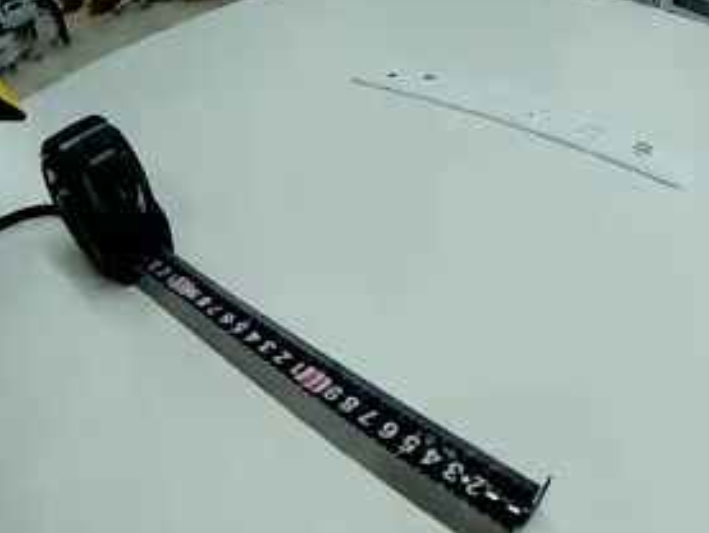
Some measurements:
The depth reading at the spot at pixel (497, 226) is 309 mm.
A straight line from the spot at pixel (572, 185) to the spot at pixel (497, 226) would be 75 mm long.
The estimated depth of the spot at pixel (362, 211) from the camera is 331 mm.
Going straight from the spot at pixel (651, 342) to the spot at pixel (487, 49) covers 416 mm.
